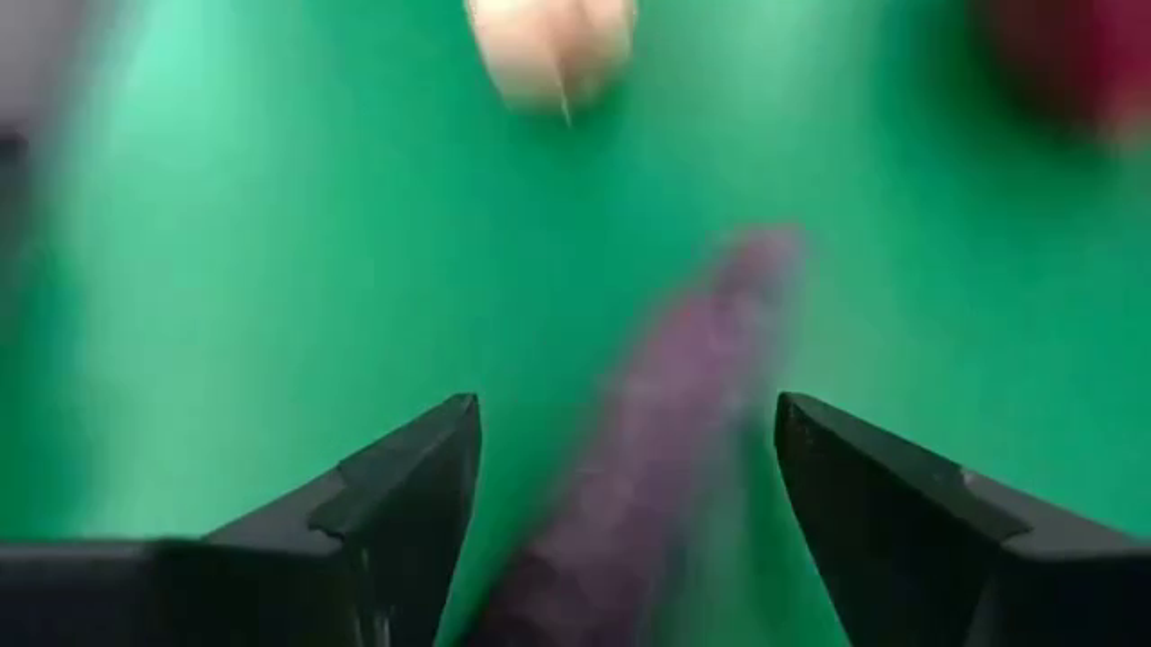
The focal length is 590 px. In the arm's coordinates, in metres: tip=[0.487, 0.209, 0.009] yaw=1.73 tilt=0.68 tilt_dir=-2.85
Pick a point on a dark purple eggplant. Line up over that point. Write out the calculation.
Dark purple eggplant: pixel (657, 448)
Where the gripper would land: (630, 431)
Offset right in the picture ~ 0.006 m
Offset up in the picture ~ -0.003 m
Picture right, in the arm's axes = (cos(yaw), sin(yaw)) = (cos(1.73), sin(1.73)) = (-0.159, 0.987)
Picture up, in the arm's axes = (-sin(yaw), cos(yaw)) = (-0.987, -0.159)
Move = offset right * picture right + offset up * picture up = 0.006 * (-0.159, 0.987) + (-0.003) * (-0.987, -0.159) = (0.002, 0.006) m
Target = tip + move = (0.487, 0.209) + (0.002, 0.006) = (0.489, 0.215) m
Distance to move = sqrt(0.002**2 + 0.006**2) = 0.006 m
Lined up before the move (within 0.02 m)? 0.006 < 0.02, so yes
